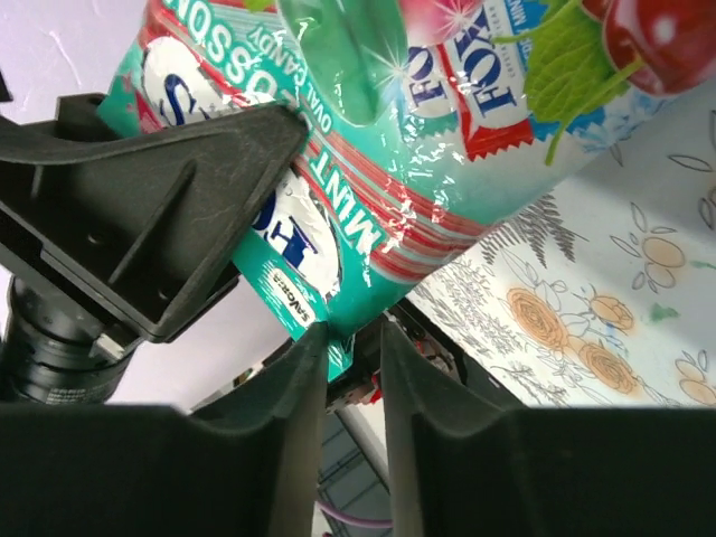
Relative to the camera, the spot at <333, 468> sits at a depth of 2489 mm.
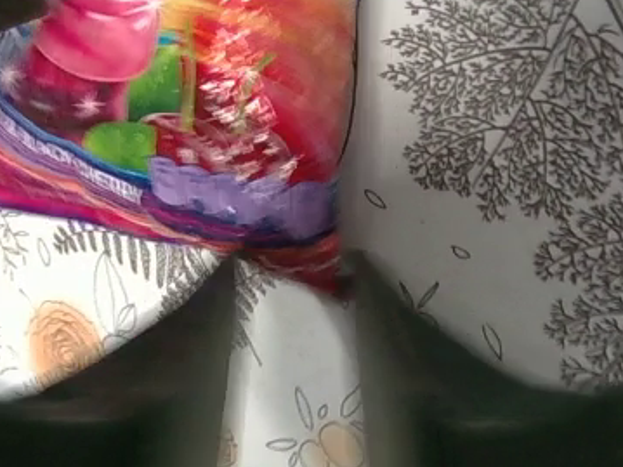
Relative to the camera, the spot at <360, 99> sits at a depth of 143 mm.
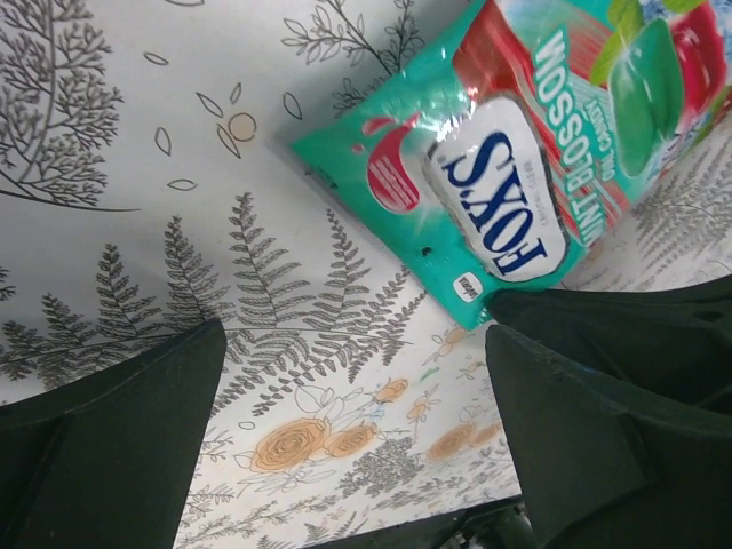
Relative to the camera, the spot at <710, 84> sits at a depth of 152 mm.
